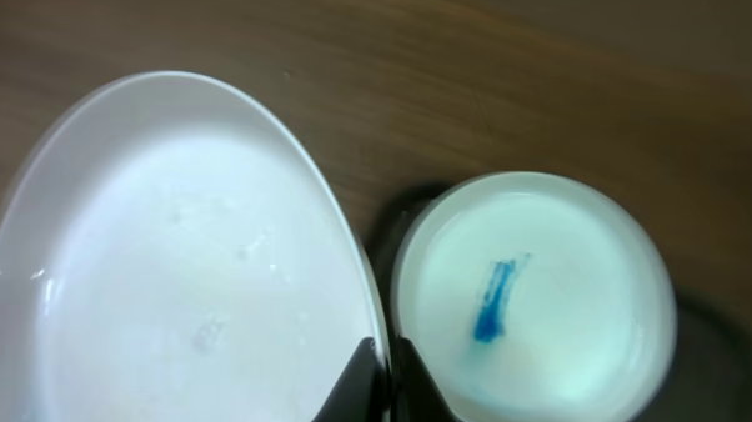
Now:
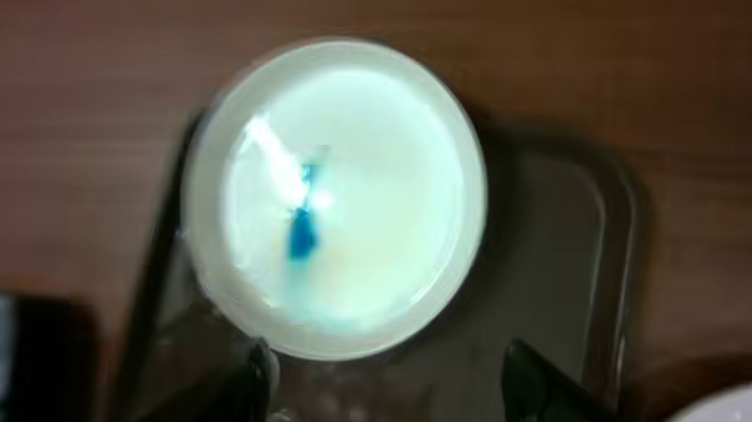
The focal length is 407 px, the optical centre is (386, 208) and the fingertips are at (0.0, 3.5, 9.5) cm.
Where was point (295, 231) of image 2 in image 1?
[484, 316]
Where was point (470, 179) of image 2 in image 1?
[648, 335]
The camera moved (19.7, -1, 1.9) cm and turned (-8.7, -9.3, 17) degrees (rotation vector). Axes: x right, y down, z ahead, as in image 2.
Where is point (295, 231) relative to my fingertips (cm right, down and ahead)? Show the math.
In image 1: (484, 316)
Lens distortion: small
With the camera's turn undone = (484, 316) rotated by (8.7, 9.3, -17) degrees = (573, 213)
Disparity in x = 573 − 295 = 278 px
Pixels from centre = 573 − 386 = 187 px
Depth = (focal length × move right − pixels from centre × move ahead) ÷ disparity = (407 × 19.7 − 187 × 1.9) ÷ 278 = (8017.9 − 355.3) ÷ 278 = 7662.6 ÷ 278 = 27.6 cm
Right of the camera = (x − centre x) × depth ÷ focal length = (295 − 386) × 27.6 ÷ 407 = -6.2 cm
Down from the camera = (y − centre y) × depth ÷ focal length = (231 − 208) × 27.6 ÷ 407 = 1.6 cm
Offset = (right, down, depth) − fingertips = (-6.2, 1.6, 27.6) − (0.0, 3.5, 9.5) = (-6.2, -1.9, 18.1) cm
Would closing now pinch that exact spot? no
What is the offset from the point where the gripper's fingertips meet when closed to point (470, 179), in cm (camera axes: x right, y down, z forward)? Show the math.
In image 1: (648, 335)
Lens distortion: small
With the camera's turn undone = (648, 335) rotated by (8.7, 9.3, -17) degrees = (766, 183)
Disparity in x = 766 − 470 = 296 px
Pixels from centre = 766 − 386 = 380 px
Depth = (focal length × move right − pixels from centre × move ahead) ÷ disparity = (407 × 19.7 − 380 × 1.9) ÷ 296 = (8017.9 − 722) ÷ 296 = 7295.9 ÷ 296 = 24.6 cm
Right of the camera = (x − centre x) × depth ÷ focal length = (470 − 386) × 24.6 ÷ 407 = 5.1 cm
Down from the camera = (y − centre y) × depth ÷ focal length = (179 − 208) × 24.6 ÷ 407 = -1.8 cm
Offset = (right, down, depth) − fingertips = (5.1, -1.8, 24.6) − (0.0, 3.5, 9.5) = (5.1, -5.3, 15.1) cm
Would closing now pinch that exact spot? no
